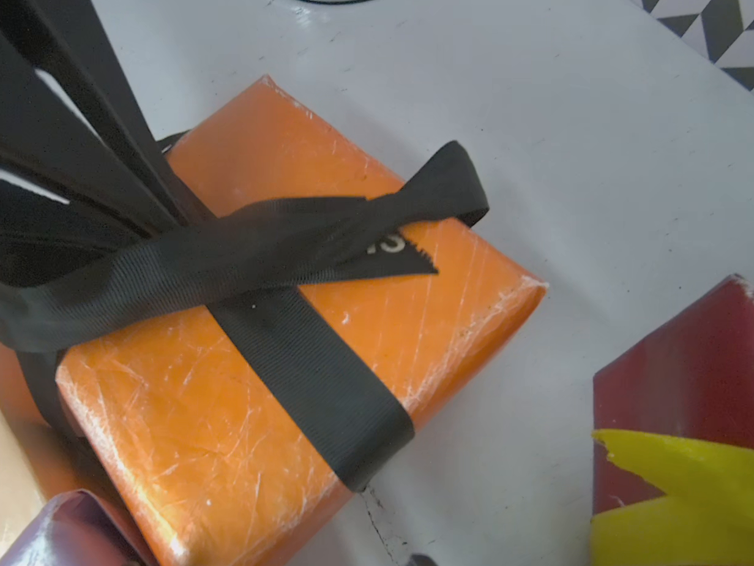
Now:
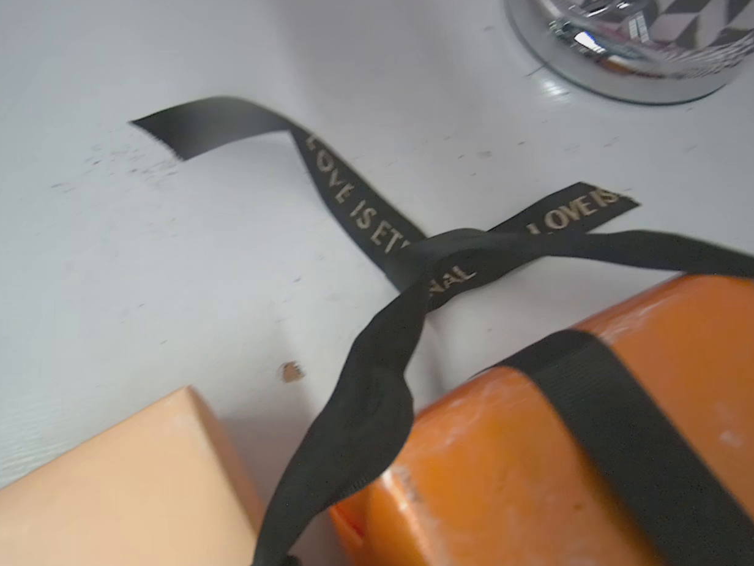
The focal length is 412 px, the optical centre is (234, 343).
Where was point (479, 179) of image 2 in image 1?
[227, 94]
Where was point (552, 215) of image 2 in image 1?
hidden
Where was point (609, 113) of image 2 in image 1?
[335, 15]
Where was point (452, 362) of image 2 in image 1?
hidden
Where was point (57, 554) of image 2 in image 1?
out of view
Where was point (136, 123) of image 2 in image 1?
out of view
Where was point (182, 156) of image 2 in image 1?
out of view
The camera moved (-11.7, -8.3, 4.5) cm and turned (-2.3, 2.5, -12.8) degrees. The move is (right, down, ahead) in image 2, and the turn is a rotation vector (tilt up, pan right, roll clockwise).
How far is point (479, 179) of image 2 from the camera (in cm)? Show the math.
Match in image 1: (227, 94)
Lens distortion: small, but non-square pixels can throw off triangulation
Depth by eye ≈ 23.1 cm
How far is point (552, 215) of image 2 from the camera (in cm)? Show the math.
Match in image 1: hidden, so can't triangulate
Depth by eye ≈ 22.0 cm
